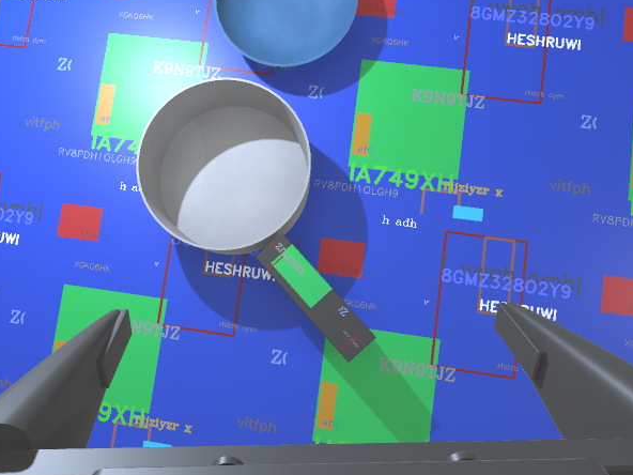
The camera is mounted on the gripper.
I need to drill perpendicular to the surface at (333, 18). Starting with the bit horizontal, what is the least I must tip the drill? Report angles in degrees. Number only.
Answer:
52
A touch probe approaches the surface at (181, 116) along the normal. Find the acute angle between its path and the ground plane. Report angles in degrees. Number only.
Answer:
1
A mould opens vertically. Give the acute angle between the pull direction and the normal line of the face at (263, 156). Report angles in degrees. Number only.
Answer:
0
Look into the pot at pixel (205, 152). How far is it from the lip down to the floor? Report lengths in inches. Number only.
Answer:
2.7
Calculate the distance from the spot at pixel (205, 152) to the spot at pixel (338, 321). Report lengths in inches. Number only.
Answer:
9.5
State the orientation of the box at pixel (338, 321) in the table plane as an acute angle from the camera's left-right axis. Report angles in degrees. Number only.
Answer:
48
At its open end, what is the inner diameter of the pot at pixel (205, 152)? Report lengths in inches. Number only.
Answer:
6.6
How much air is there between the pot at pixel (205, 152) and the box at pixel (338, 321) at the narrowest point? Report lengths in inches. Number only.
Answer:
0.2
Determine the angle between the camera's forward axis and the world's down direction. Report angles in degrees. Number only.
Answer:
6
